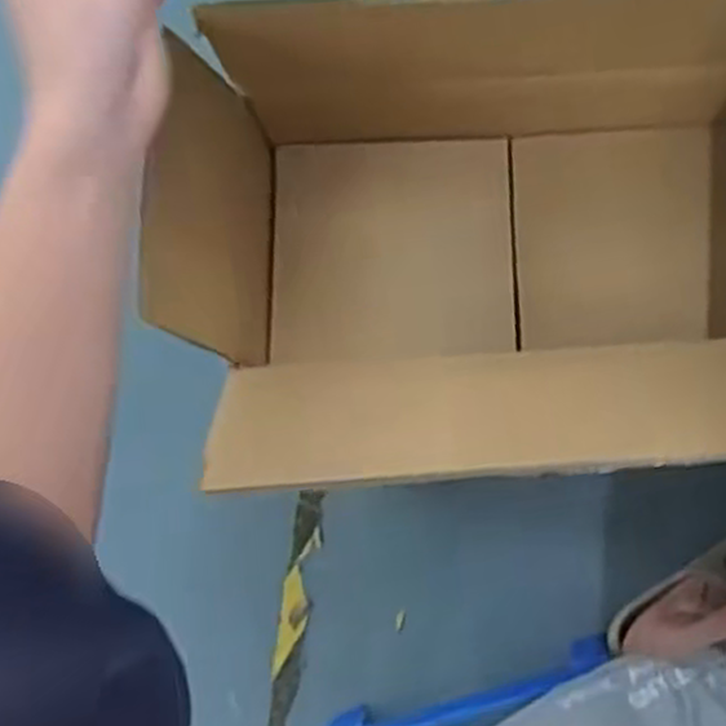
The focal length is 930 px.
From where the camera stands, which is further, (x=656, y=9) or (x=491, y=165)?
(x=491, y=165)

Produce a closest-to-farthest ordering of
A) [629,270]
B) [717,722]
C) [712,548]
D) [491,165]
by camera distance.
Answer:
[717,722]
[629,270]
[491,165]
[712,548]

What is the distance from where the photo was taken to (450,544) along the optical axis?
3.567ft

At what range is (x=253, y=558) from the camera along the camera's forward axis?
3.635ft

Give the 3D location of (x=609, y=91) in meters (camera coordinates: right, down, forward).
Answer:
(0.179, -0.198, 0.646)

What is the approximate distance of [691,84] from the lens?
63.3 centimetres

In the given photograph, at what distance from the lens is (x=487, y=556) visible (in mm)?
1082

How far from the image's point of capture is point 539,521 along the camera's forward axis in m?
1.081

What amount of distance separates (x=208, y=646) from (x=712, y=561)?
571 millimetres

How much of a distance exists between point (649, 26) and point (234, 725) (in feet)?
2.842

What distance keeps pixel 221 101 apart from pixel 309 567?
58.7 centimetres

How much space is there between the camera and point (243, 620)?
1101mm

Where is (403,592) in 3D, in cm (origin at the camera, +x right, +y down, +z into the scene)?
(5.3, 26.1, 108.6)

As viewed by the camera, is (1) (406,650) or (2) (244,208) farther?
(1) (406,650)

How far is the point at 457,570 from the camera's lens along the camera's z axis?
1.084 metres

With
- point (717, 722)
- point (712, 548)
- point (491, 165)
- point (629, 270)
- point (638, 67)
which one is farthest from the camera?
point (712, 548)

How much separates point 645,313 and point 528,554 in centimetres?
44.9

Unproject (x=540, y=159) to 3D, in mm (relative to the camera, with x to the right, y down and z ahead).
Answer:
(153, -174, 770)

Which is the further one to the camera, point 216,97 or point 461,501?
point 461,501

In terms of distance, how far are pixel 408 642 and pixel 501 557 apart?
14.1cm

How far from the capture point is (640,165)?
748 millimetres

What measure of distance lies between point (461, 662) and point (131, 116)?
800 millimetres

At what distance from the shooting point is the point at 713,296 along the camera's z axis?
2.296 feet
